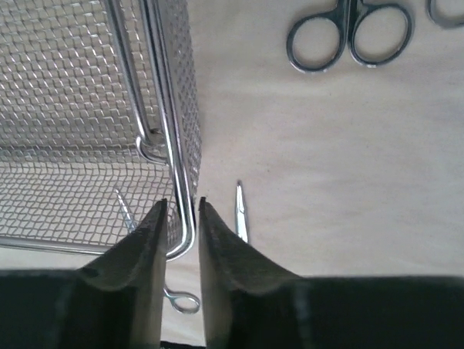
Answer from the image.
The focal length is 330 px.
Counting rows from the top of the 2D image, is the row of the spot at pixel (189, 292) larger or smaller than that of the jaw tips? Larger
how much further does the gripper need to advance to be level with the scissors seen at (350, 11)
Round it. 6 cm
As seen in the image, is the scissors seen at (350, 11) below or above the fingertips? Above
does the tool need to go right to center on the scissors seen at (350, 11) Yes
